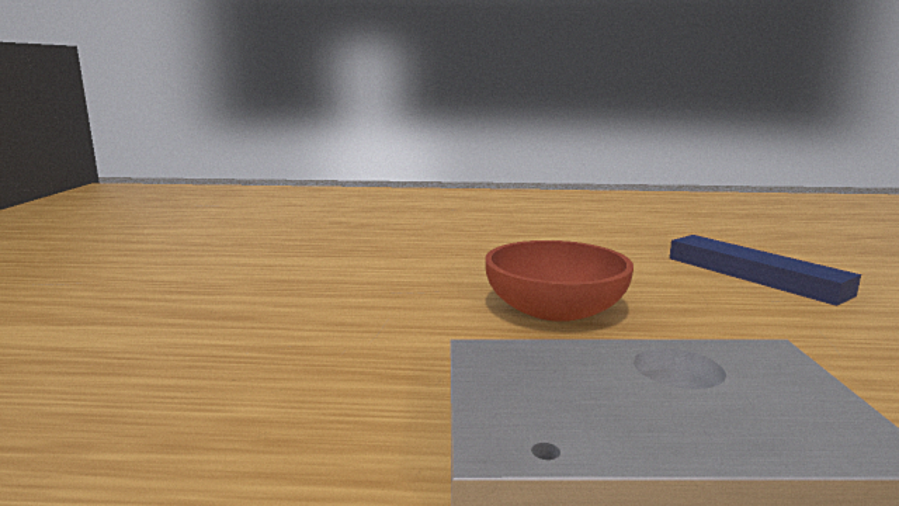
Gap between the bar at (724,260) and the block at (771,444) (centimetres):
13
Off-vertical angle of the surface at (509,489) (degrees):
0
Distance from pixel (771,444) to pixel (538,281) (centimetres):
14
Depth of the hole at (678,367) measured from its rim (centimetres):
1
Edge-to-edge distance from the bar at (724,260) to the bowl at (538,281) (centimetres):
10
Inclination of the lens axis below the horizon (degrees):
17
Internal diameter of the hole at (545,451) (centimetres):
1
